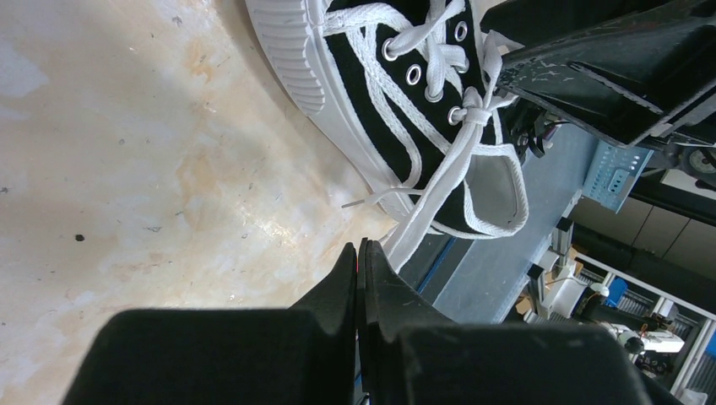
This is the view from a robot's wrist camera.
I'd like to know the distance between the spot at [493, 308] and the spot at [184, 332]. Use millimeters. The vector from the spot at [493, 308] to the spot at [184, 332] has a length of 716 millimeters.
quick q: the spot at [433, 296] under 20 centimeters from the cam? nope
